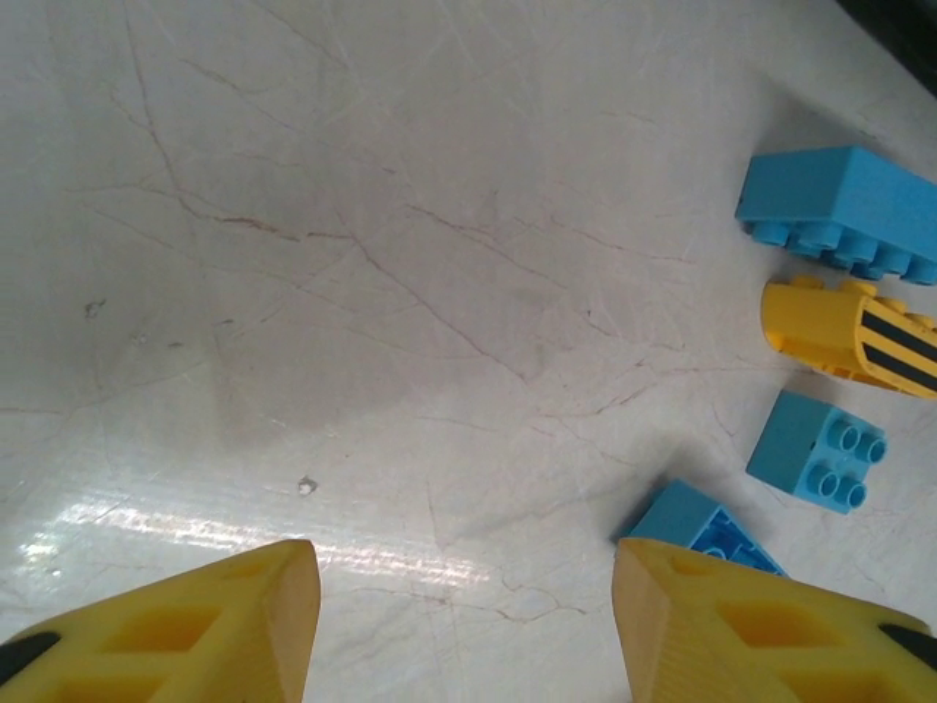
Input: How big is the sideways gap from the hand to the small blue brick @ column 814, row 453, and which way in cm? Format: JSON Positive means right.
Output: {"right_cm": 11.2}
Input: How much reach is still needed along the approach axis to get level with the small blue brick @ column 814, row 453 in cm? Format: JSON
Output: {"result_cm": 8.0}
